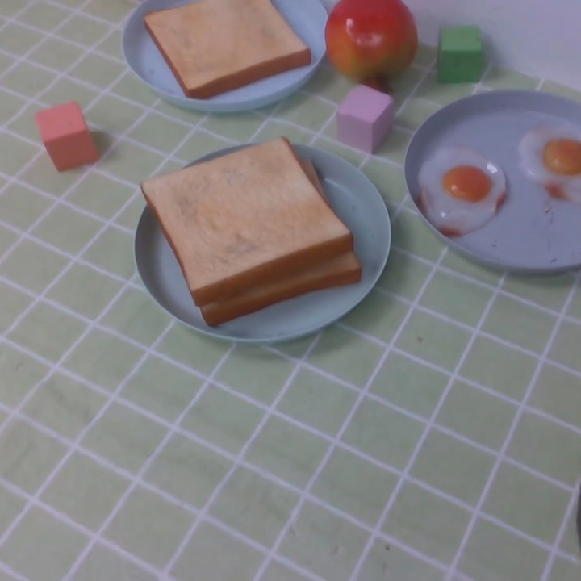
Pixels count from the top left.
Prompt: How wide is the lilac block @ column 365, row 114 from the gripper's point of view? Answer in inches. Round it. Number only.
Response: 2

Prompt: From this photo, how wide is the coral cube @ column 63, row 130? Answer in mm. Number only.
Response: 35

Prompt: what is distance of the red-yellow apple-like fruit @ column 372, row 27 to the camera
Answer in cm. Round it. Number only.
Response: 59

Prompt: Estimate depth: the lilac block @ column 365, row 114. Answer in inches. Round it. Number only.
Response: 23

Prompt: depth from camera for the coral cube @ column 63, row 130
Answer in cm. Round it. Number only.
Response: 57

